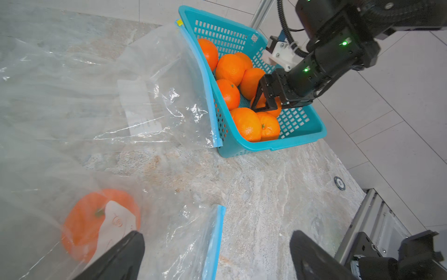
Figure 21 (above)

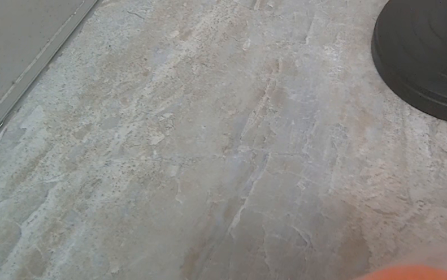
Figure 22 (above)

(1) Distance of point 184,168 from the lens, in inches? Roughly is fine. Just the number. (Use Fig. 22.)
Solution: 10
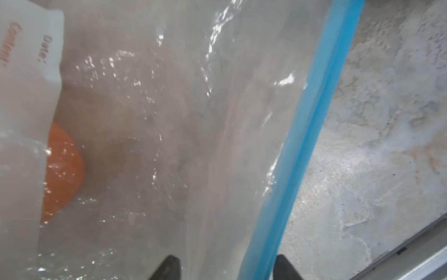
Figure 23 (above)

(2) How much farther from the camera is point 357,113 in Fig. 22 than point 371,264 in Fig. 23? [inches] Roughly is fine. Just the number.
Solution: 4
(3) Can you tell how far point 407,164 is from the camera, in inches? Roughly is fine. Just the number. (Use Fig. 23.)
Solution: 5
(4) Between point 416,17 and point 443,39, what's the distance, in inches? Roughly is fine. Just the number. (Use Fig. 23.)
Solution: 1
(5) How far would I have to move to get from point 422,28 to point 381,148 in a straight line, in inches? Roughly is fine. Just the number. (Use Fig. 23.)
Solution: 3
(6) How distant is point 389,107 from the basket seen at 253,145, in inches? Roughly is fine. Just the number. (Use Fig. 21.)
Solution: 19
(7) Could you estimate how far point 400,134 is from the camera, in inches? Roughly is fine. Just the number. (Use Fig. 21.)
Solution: 17
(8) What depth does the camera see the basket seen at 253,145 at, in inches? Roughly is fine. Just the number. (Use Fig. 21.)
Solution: 9
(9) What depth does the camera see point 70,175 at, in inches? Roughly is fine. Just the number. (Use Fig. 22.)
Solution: 11
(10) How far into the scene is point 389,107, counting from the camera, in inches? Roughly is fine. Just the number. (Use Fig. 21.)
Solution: 17
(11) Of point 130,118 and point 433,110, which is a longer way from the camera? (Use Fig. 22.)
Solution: point 130,118
